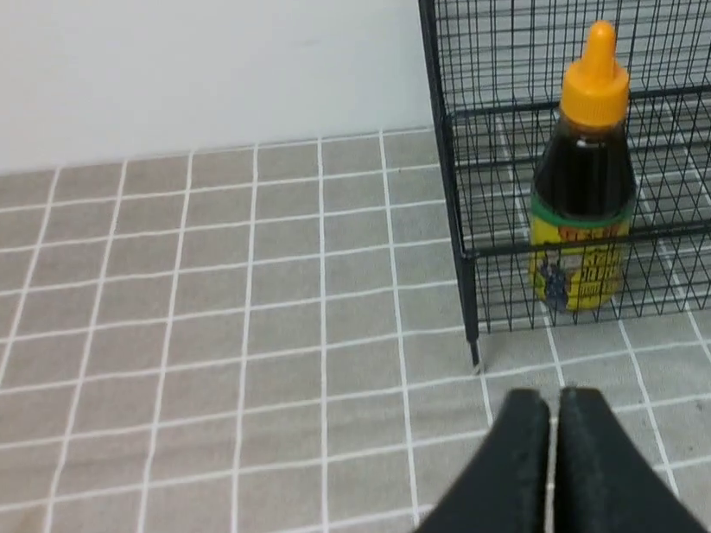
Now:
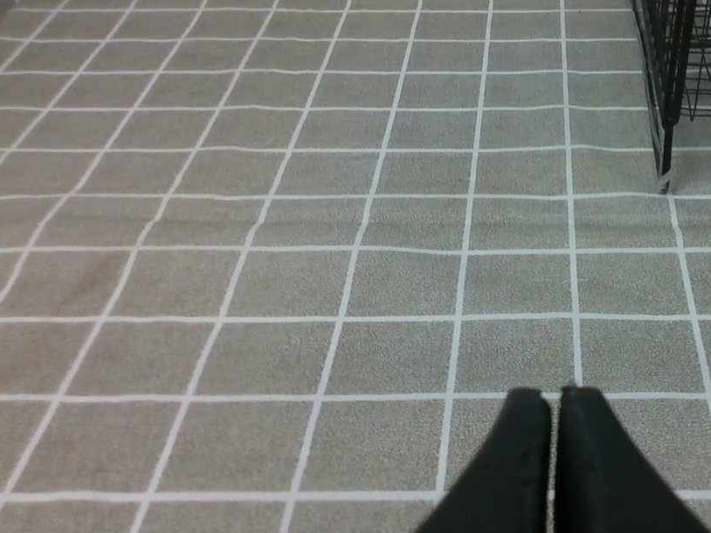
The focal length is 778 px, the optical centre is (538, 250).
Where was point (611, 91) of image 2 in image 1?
[431, 263]
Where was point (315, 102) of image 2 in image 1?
[177, 309]
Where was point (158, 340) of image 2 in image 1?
out of view
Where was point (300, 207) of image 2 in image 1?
[182, 433]
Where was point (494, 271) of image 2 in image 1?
[350, 475]
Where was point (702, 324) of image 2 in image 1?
hidden
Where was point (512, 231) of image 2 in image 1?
[361, 432]
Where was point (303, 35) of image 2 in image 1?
[153, 228]
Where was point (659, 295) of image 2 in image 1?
hidden
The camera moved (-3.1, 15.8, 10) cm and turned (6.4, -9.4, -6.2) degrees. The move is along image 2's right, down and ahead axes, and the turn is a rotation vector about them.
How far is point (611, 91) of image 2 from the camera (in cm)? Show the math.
In image 1: (431, 263)
Lens distortion: small
With the camera's turn undone = (431, 263) rotated by (-6.4, 9.4, 6.2) degrees = (553, 345)
Shift in y = 345 - 91 = 254 px
Pixels from centre = 345 - 250 = 95 px
Depth = (focal length × move down - pixels from centre × move ahead) / shift = (778 × 15.8 - 95 × 10) / 254 = (12292.4 - 950) / 254 = 11342.4 / 254 = 44.7 cm
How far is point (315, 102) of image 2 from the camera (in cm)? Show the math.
In image 1: (177, 309)
Lens distortion: small
With the camera's turn undone = (177, 309) rotated by (-6.4, 9.4, 6.2) degrees = (311, 360)
Shift in y = 360 - 102 = 258 px
Pixels from centre = 360 - 250 = 110 px
Depth = (focal length × move down - pixels from centre × move ahead) / shift = (778 × 15.8 - 110 × 10) / 258 = (12292.4 - 1100) / 258 = 11192.4 / 258 = 43.4 cm
